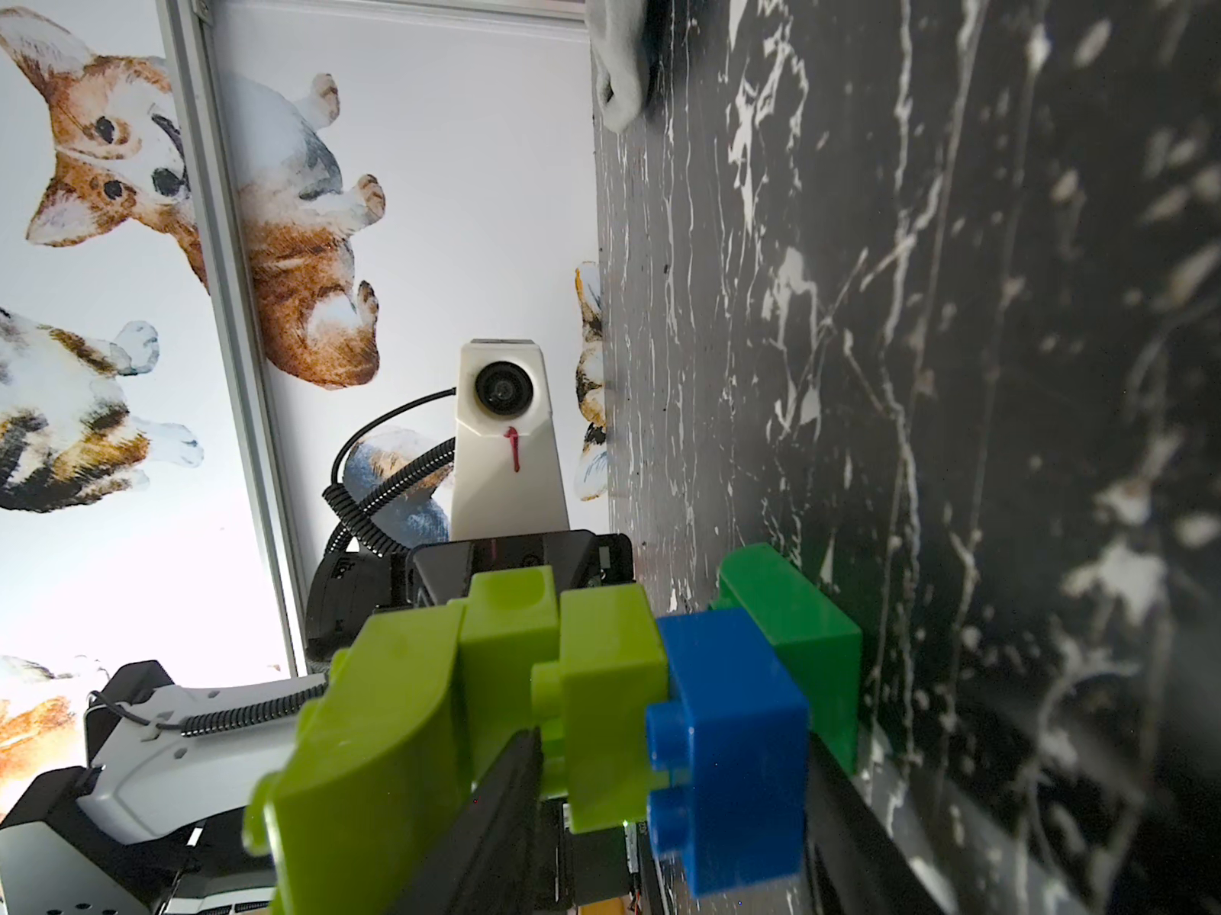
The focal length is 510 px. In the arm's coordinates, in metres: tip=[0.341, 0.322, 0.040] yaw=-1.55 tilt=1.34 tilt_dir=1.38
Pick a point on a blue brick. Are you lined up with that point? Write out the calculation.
Blue brick: at (721, 745)
Going straight down, the gripper lands at: (675, 756)
Offset right in the picture ≈ 0.018 m
Offset up in the picture ≈ 0.017 m
Picture right, in the arm's axes = (cos(yaw), sin(yaw)) = (cos(-1.55), sin(-1.55)) = (0.021, -1.000)
Picture up, in the arm's axes = (-sin(yaw), cos(yaw)) = (1.000, 0.021)
Move = offset right × picture right + offset up × picture up = 0.018 × (0.021, -1.000) + 0.017 × (1.000, 0.021) = (0.017, -0.018) m
Goal = tip + move = (0.341, 0.322) + (0.017, -0.018) = (0.358, 0.304) m
Length of the move = √(0.017² + (-0.018)²) = 0.025 m
Lined up (within 0.02 m)? 0.025 ≥ 0.02, so no
